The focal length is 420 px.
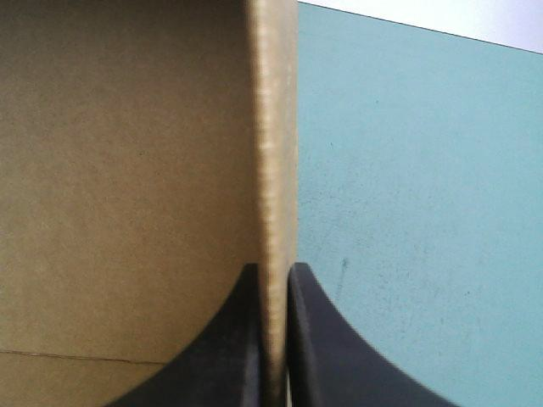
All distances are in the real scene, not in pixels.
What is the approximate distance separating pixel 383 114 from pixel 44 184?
434 mm

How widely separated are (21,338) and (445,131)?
0.49 meters

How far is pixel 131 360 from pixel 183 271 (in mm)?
51

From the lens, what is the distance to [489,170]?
0.51 m

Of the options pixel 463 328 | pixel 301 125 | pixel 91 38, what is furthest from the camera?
pixel 301 125

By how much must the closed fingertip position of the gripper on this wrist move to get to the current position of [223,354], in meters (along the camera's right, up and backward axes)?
(-0.010, 0.002, 0.048)

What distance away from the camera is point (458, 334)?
430 mm

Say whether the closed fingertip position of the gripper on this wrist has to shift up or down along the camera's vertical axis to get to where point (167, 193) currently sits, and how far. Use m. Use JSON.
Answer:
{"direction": "up", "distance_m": 0.028}

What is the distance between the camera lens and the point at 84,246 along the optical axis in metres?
0.18

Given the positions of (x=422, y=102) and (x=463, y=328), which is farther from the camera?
(x=422, y=102)

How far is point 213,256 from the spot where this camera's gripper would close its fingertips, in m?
0.06

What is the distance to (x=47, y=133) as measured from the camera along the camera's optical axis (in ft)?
0.56

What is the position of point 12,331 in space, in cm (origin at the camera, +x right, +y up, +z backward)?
(-11.9, -6.8, -19.5)

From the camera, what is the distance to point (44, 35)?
0.16 meters

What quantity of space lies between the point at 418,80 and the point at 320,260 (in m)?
0.28

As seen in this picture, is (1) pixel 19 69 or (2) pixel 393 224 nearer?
(1) pixel 19 69

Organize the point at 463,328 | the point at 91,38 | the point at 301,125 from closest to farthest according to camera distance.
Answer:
the point at 91,38 < the point at 463,328 < the point at 301,125

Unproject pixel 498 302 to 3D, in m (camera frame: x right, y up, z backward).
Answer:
(0.240, -0.125, -0.445)

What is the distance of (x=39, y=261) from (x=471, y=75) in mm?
554

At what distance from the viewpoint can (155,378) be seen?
0.07 metres

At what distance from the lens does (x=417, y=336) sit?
1.402 ft

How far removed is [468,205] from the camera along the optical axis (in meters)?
0.49

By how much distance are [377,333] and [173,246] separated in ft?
1.04

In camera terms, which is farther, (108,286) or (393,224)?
(393,224)

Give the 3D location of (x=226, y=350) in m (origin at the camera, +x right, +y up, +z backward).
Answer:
(-0.008, -0.030, -0.076)

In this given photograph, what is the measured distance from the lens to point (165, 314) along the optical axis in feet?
0.60

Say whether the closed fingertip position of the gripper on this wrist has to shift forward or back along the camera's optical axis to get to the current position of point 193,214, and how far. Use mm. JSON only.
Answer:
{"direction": "forward", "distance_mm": 50}
